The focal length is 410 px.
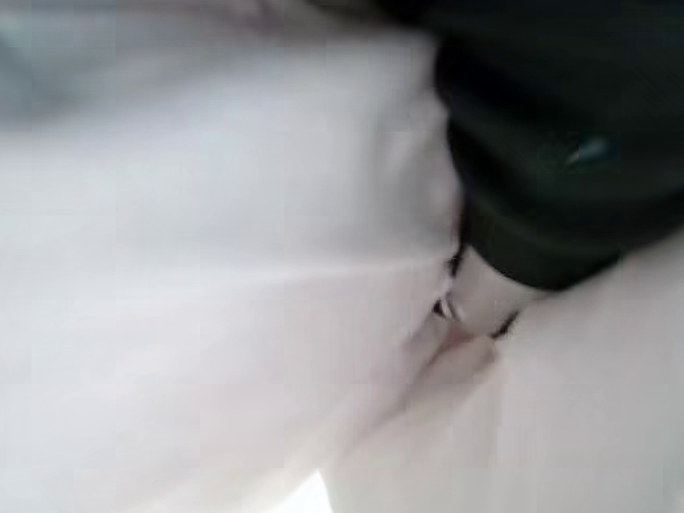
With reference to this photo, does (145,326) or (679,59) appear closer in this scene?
(679,59)

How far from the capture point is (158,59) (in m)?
0.061

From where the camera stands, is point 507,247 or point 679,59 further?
point 507,247

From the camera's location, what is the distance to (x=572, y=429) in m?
0.065

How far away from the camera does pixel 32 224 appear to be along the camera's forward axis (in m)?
0.063

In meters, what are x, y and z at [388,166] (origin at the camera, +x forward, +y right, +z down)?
(0.069, 0.008, -0.015)

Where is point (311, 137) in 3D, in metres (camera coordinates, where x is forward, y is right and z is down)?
(0.065, -0.004, -0.018)

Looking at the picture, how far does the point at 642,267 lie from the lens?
2.47 inches

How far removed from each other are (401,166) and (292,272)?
0.026m

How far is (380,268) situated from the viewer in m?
0.075

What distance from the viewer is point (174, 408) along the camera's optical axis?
7.9 cm

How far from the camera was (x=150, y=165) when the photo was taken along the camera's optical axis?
0.062m

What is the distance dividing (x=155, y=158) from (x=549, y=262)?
2.51 inches

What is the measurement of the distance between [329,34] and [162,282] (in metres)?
0.045

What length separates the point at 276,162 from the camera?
0.066 metres

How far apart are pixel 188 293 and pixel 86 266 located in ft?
0.048

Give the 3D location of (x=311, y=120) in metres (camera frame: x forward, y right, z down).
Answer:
(0.064, -0.004, -0.020)

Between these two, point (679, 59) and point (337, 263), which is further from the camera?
point (337, 263)

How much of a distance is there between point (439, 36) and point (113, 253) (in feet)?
0.193

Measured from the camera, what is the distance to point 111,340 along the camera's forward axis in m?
0.071
